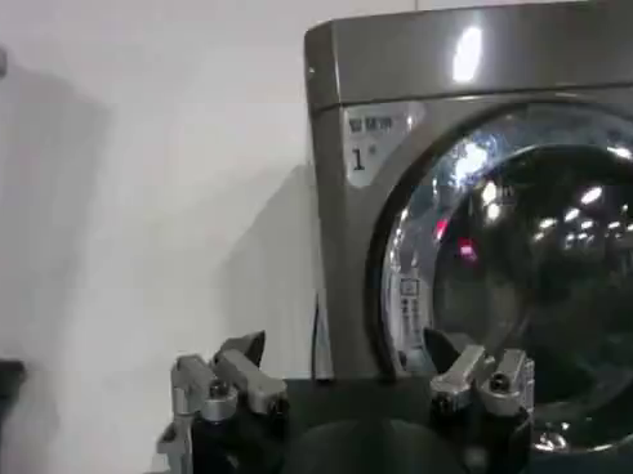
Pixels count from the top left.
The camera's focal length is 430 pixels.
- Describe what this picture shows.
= A robot's gripper is in front of a grey front-loading washing machine with a round, dark glass door, next to a white surface.
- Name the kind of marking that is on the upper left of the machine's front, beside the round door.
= A light-coloured label
- Of the two, the spot at [490, 180] and the spot at [14, 286], which is closest to the camera?
= spot at [490, 180]
- Please tell me the depth of the spot at [589, 177] as seen from the camera. Report lengths in cm. Digits only.
= 64.9
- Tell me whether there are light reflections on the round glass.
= Yes, bright lights are reflected in the glass.
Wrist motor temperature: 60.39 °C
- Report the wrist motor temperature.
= 60.39 °C
- What's the camera's distance to the spot at [99, 201]? Report lengths in cm. Digits only.
= 143.1
- Which sits in front relative to the camera, the door at [553, 278] or the spot at [236, 187]?
= door at [553, 278]
